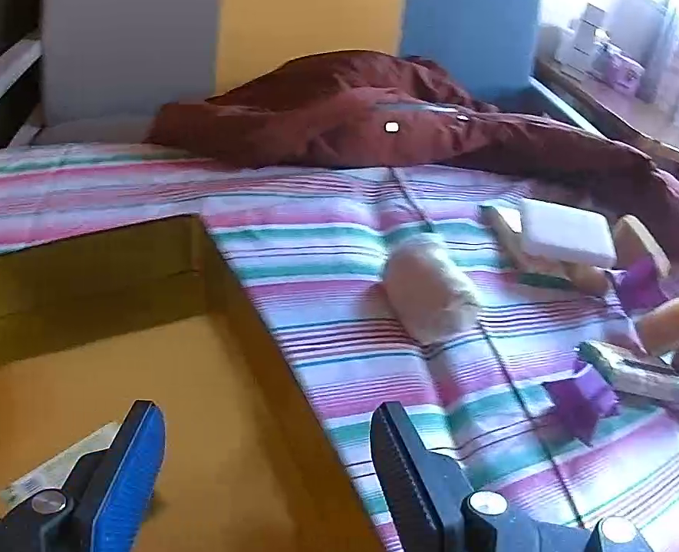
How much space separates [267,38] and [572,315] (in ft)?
2.564

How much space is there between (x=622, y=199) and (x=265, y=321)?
1.831 ft

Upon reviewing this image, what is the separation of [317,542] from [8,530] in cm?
18.4

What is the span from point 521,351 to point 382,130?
25.4 centimetres

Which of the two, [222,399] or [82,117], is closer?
[222,399]

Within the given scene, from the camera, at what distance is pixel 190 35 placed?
2.709 ft

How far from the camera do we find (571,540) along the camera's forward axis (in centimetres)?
7.3

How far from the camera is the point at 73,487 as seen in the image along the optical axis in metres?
0.074

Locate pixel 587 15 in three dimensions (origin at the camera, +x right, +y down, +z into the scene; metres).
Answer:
(0.727, -0.719, 1.051)

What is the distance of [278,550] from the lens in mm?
204

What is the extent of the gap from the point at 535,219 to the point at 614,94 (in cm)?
119.3

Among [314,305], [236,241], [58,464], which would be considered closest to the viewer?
[58,464]

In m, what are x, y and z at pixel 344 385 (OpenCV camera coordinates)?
(0.004, 0.067, 0.289)

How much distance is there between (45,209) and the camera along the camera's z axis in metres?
0.351

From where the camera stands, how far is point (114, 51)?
0.803 m

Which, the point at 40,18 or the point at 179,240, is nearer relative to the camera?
the point at 179,240

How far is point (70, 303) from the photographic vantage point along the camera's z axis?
0.933 ft

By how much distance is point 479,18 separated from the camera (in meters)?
0.943

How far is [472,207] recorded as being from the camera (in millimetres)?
483

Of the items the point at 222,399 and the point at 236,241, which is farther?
the point at 236,241

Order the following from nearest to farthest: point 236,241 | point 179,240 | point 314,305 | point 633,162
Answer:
point 179,240 → point 314,305 → point 236,241 → point 633,162

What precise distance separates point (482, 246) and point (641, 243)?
20.4 cm

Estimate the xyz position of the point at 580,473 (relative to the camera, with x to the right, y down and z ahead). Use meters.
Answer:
(0.167, 0.128, 0.268)
